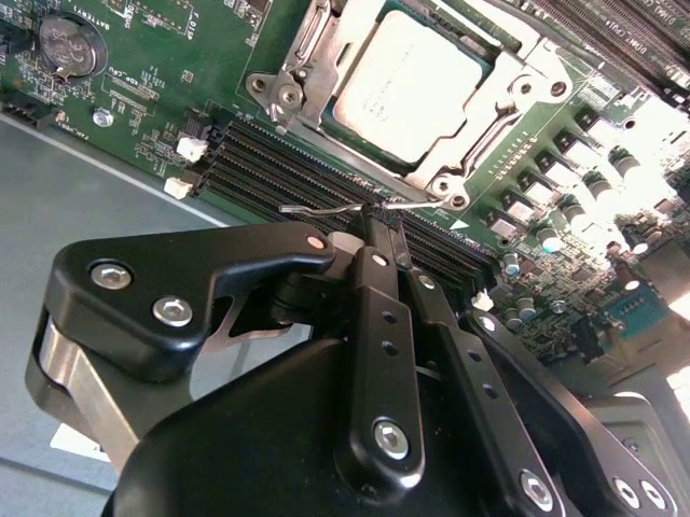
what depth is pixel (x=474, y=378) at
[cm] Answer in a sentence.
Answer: From the lens, pixel (x=474, y=378) is about 8.6 centimetres away.
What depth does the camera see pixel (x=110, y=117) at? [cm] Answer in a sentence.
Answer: From the look of it, pixel (x=110, y=117) is 17.6 centimetres from the camera.
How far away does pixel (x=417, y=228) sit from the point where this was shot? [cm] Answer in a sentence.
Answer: Pixel (x=417, y=228) lies at roughly 19.4 centimetres from the camera.
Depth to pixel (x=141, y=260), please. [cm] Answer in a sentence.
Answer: Pixel (x=141, y=260) is at a depth of 8.1 centimetres.
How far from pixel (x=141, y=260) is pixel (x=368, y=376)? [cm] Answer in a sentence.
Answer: The real-world distance between pixel (x=368, y=376) and pixel (x=141, y=260) is approximately 4.8 centimetres.
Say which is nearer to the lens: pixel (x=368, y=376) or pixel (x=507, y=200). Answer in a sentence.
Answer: Checking pixel (x=368, y=376) against pixel (x=507, y=200), the one with less depth is pixel (x=368, y=376).
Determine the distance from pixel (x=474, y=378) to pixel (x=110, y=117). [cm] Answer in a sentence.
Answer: Taking depth into account, pixel (x=474, y=378) and pixel (x=110, y=117) are 17.4 centimetres apart.
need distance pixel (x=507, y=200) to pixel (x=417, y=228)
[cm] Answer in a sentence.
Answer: As the crow flies, pixel (x=507, y=200) to pixel (x=417, y=228) is 4.0 centimetres.
